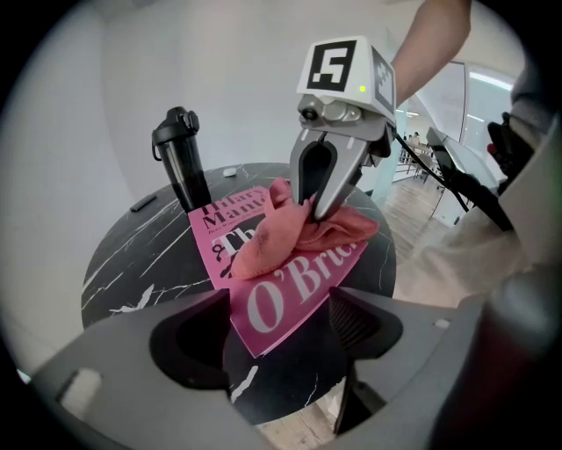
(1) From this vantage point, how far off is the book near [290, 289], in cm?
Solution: About 10.8 centimeters.
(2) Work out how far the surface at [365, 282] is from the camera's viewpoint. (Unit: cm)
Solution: About 13.2 centimeters.
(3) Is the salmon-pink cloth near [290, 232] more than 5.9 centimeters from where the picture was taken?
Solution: Yes.
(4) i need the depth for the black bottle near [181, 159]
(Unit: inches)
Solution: About 8.0 inches.
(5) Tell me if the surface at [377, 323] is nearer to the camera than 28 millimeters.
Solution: No.
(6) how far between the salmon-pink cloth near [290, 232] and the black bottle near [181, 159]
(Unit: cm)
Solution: About 25.2 centimeters.
